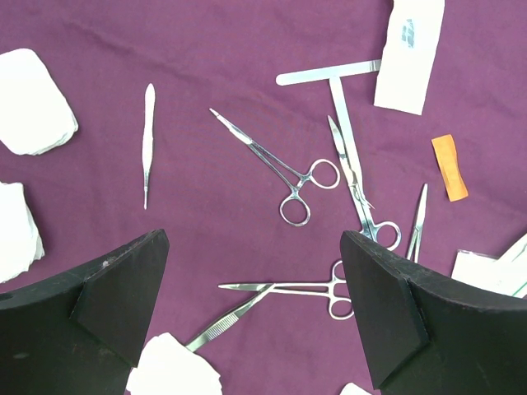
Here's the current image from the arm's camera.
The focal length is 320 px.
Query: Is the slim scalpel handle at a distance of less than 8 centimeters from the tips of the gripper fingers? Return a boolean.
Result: false
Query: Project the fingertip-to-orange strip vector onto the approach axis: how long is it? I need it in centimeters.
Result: 13 centimeters
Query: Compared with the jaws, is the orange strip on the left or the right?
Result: right
